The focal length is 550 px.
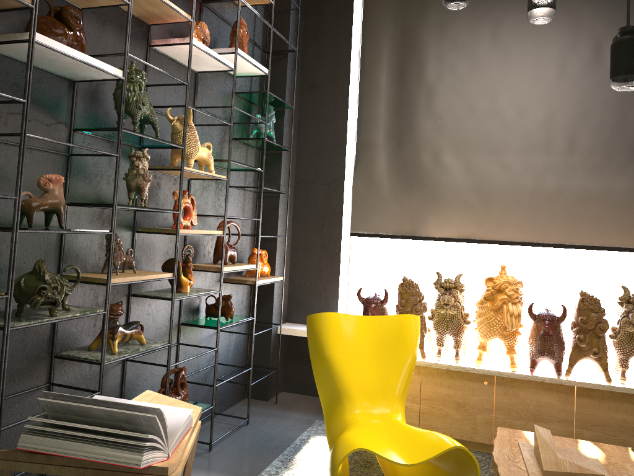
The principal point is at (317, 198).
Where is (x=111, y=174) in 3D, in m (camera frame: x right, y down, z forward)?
(-1.02, -0.12, 2.73)

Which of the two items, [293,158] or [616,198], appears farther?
[293,158]

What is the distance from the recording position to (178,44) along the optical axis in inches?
115

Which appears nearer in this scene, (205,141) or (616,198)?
(205,141)

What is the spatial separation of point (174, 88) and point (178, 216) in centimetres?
85

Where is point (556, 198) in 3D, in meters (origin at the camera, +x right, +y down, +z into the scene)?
(1.72, 0.00, 3.93)

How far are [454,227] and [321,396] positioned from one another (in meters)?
1.77

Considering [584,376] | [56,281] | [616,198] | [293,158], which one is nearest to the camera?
[56,281]

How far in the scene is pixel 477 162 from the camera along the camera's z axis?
4.13 meters

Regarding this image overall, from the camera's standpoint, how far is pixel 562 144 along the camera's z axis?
13.0ft

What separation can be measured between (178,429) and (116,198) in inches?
39.3

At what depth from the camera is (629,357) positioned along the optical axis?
3.21 meters

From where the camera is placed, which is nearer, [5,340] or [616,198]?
[5,340]

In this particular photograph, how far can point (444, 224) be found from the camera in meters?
4.16

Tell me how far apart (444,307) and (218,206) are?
164 cm

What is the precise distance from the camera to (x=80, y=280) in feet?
7.73

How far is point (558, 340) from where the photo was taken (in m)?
3.28

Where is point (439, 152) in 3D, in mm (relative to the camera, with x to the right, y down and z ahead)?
(945, -349, 4209)

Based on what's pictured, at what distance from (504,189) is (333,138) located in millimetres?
1404

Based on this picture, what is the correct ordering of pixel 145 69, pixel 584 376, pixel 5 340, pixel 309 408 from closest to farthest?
pixel 5 340, pixel 145 69, pixel 584 376, pixel 309 408

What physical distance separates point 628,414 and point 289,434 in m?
2.04

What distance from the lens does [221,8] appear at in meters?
3.72

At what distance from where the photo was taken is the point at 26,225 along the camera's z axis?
226cm
